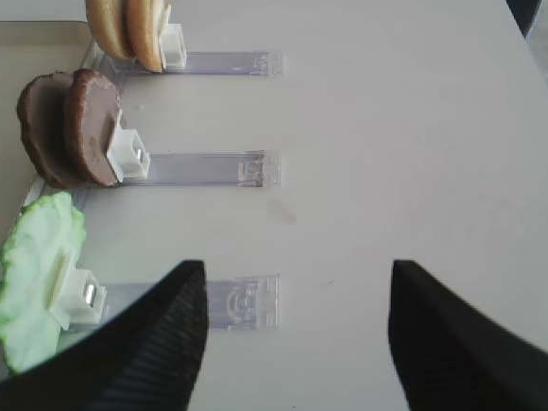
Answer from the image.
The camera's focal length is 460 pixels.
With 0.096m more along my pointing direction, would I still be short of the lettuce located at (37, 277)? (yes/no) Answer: yes
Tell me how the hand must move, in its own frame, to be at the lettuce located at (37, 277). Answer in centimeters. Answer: left: 15.1cm, down: 7.6cm, forward: 13.0cm
